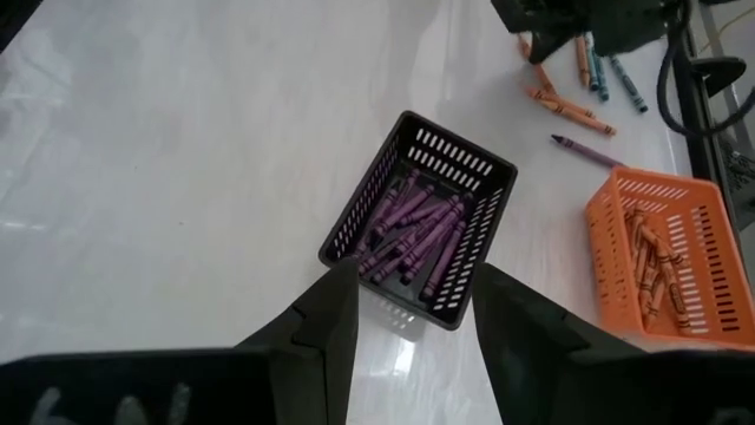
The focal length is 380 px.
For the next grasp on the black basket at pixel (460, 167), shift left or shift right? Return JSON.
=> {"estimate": "right"}
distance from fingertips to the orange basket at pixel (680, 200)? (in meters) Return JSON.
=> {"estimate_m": 0.395}
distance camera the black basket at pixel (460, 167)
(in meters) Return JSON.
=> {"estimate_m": 0.358}
